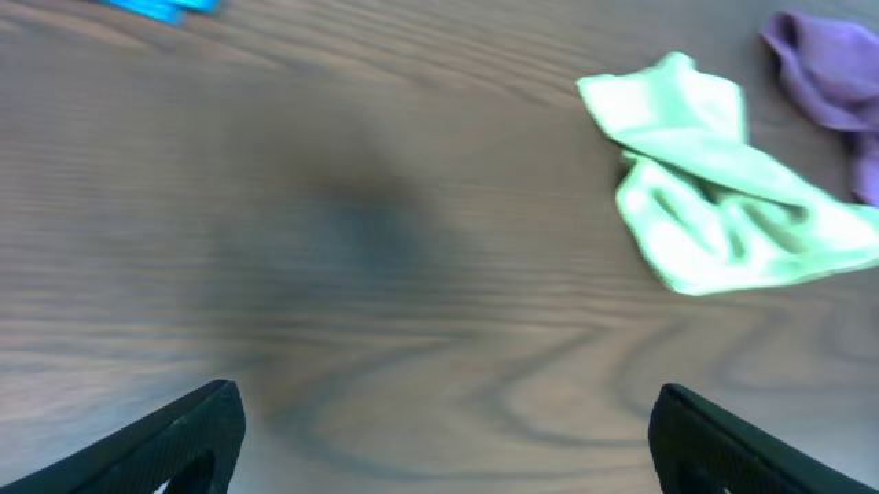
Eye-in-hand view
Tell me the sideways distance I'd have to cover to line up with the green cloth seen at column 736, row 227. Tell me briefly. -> 0.232 m to the right or so.
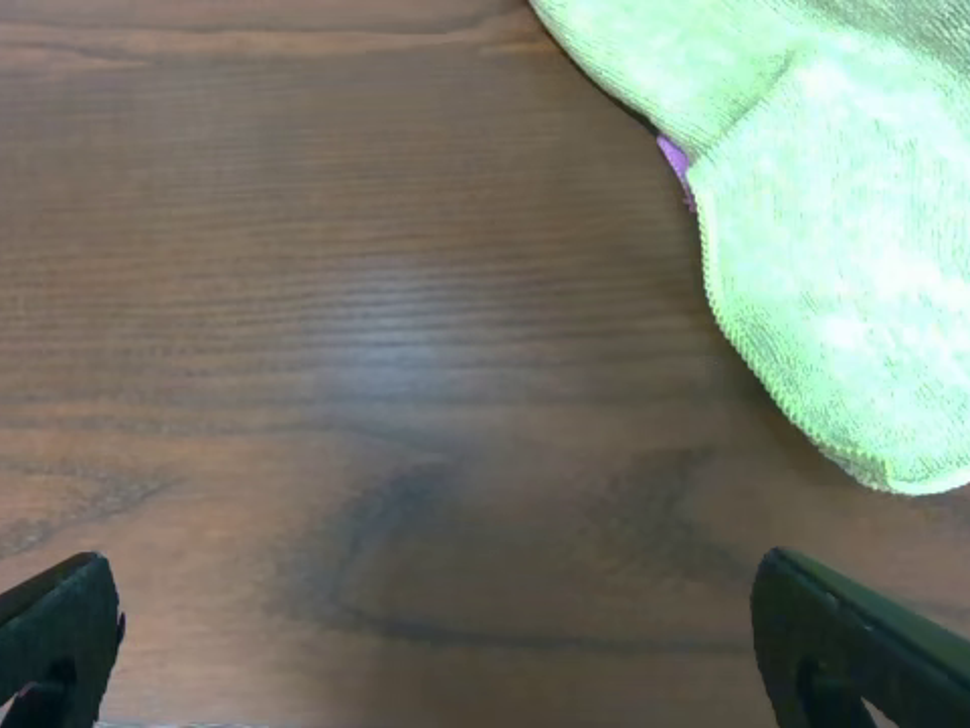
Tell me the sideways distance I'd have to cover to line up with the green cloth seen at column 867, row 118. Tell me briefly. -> 0.143 m to the right or so.
